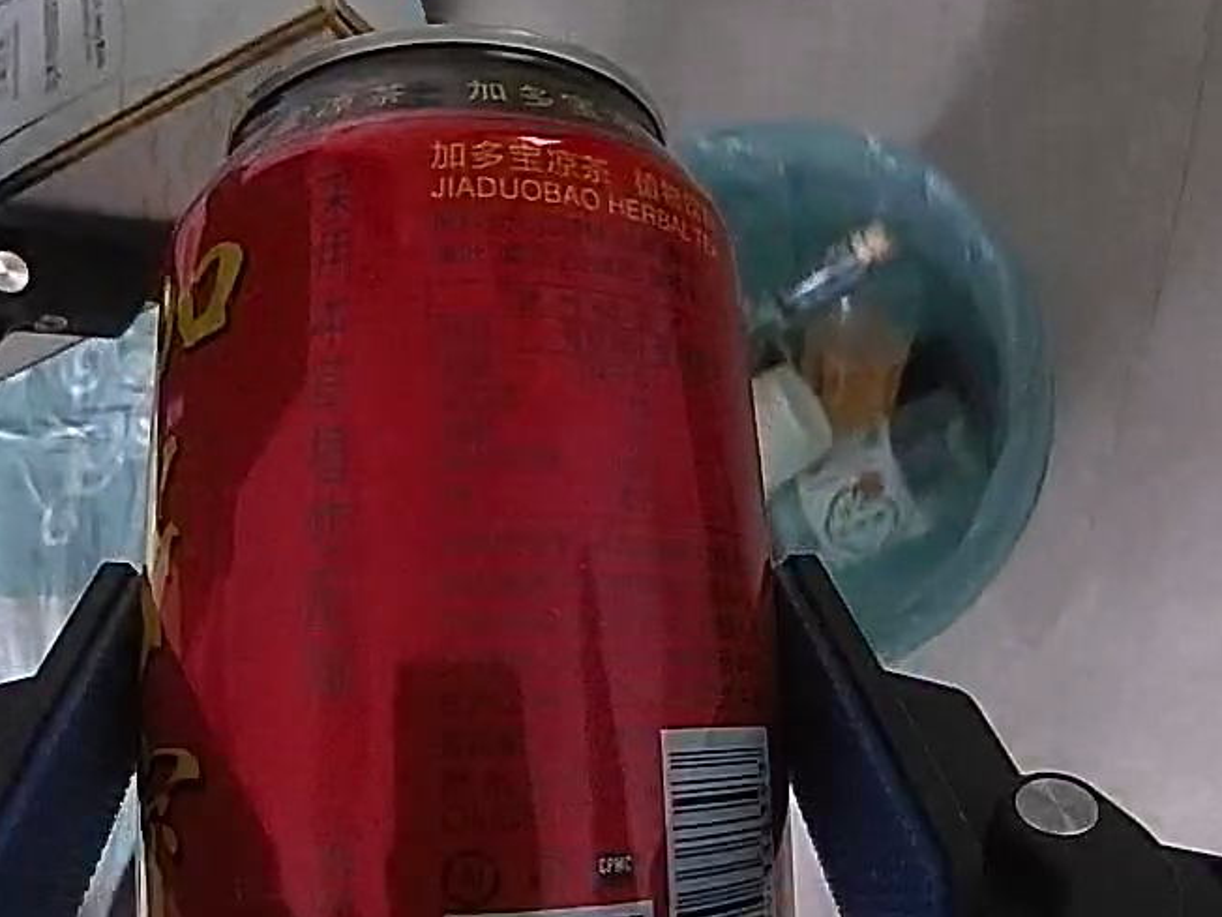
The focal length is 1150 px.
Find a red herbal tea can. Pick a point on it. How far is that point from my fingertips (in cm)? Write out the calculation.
Where the fingertips would meet: pixel (464, 631), depth ≈ 12.9 cm
Red herbal tea can: pixel (463, 616), depth ≈ 8.9 cm
Forward = object depth − fingertip depth = 8.9 − 12.9 = -4.0 cm
Right of the fingertips ≈ 0.0 cm
Down from the fingertips ≈ -1.3 cm
Straight-line distance = √(forward² + right² + down²) = √((-4.0)² + 0.0² + (-1.3)²) = 4.2 cm
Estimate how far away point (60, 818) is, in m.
0.086
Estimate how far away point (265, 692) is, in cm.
8.9
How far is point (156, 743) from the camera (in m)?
0.096
